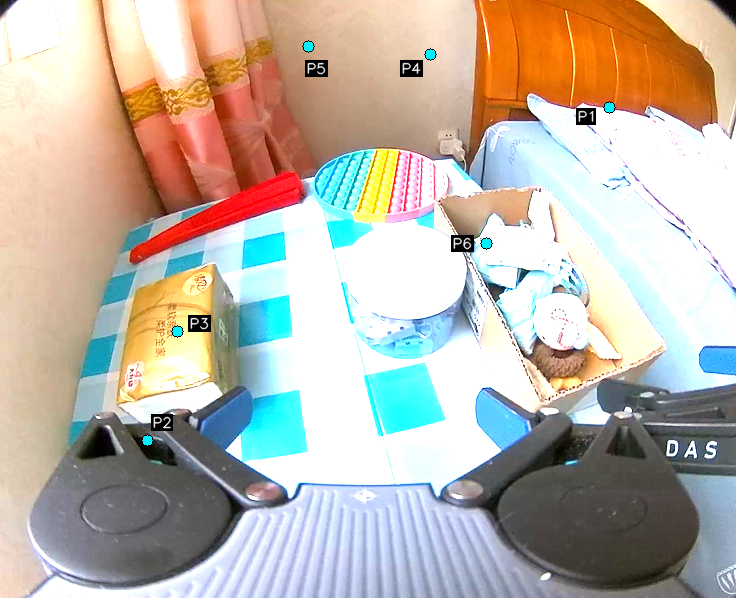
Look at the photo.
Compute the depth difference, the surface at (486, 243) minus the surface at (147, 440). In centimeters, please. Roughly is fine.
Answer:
It's 24 centimeters deeper.
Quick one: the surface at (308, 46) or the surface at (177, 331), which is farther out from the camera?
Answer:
The surface at (308, 46) is the farther one.
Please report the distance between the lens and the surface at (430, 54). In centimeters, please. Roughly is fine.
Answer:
92 centimeters.
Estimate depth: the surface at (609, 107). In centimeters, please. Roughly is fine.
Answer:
That's 92 centimeters.
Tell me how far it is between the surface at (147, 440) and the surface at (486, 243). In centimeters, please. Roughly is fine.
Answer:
Around 32 centimeters.
